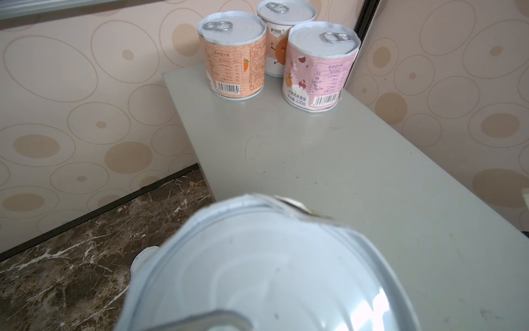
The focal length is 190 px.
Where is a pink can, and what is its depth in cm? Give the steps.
Position in the image: (324, 44)
Endpoints: (286, 60), (349, 73)
Size in pixels = √((349 - 286)² + (73 - 60)²) = 64 px
True size ≈ 6.8 cm
Distance from the camera = focal length × true size / size in pixels = 190 × 6.8 / 64 = 20.2 cm
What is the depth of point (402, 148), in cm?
19.7
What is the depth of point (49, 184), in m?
0.426
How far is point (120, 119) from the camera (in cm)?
41.8
